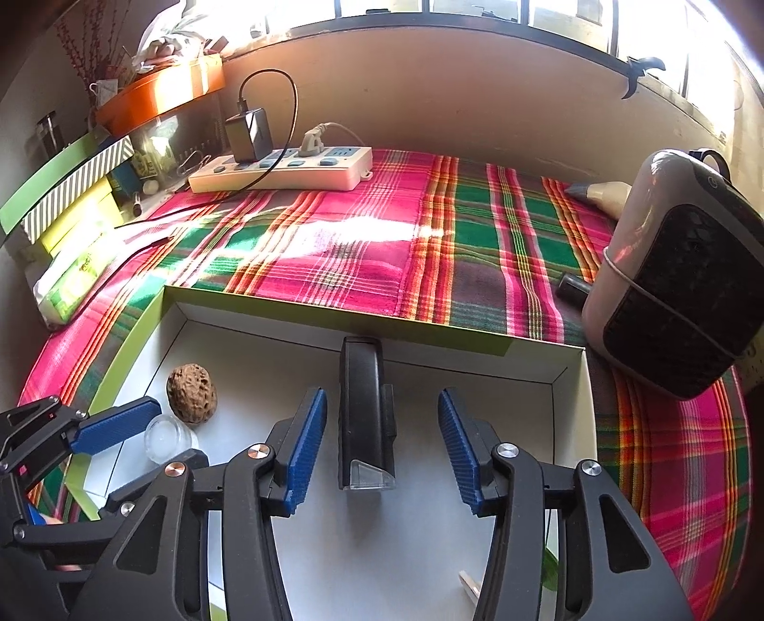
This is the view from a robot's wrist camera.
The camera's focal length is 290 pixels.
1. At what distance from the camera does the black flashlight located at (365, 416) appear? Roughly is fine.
The depth is 4in.
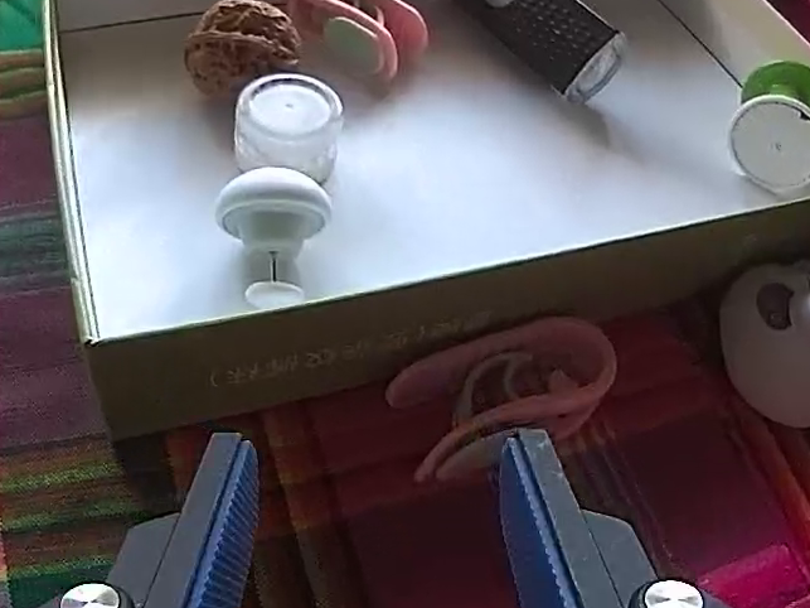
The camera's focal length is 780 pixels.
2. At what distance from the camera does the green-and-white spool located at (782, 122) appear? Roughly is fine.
The depth is 8in.
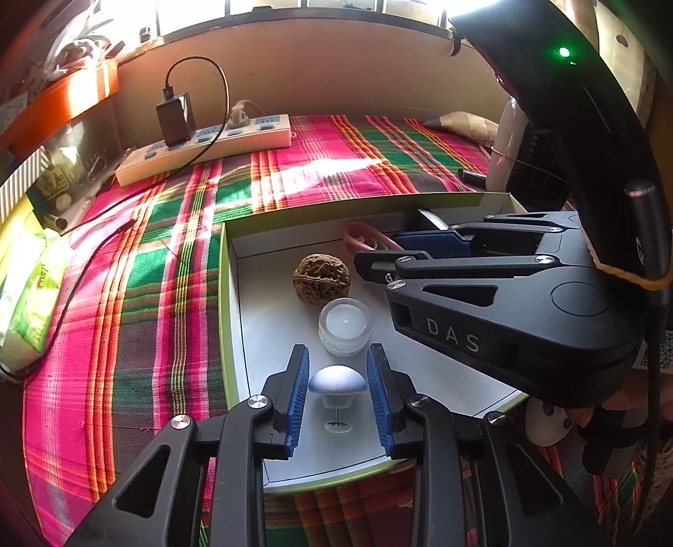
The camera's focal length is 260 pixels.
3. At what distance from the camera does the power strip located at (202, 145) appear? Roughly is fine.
The depth is 10in.
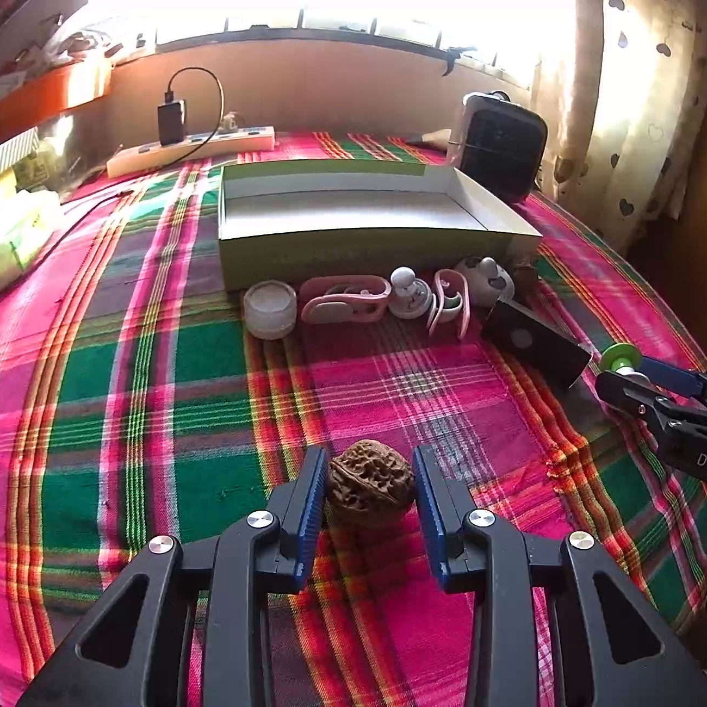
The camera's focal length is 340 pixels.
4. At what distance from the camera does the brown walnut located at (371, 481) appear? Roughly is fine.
The depth is 4in.
